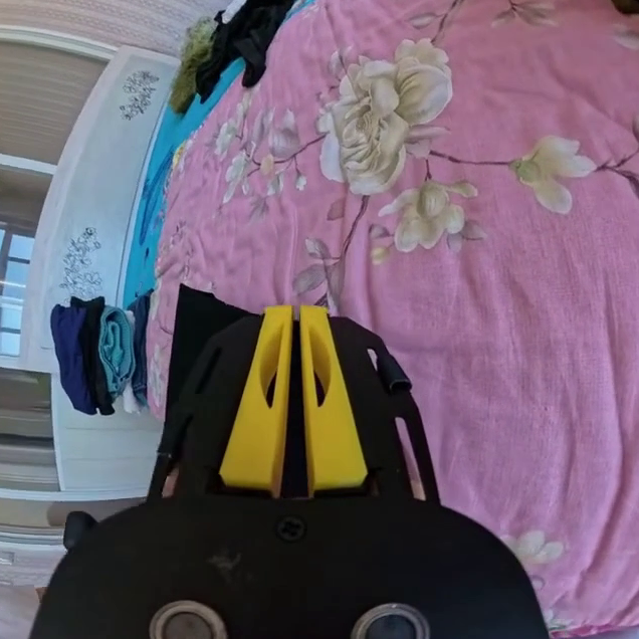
### What margin of depth does the surface at (x=53, y=331) have over the surface at (x=381, y=173)?
(A) 172.2 cm (B) 342.7 cm (C) 43.5 cm (D) 86.5 cm
(C) 43.5 cm

### What margin of depth does the surface at (x=231, y=144) have over the surface at (x=363, y=117)?
(A) 12.7 cm (B) 20.7 cm
(B) 20.7 cm

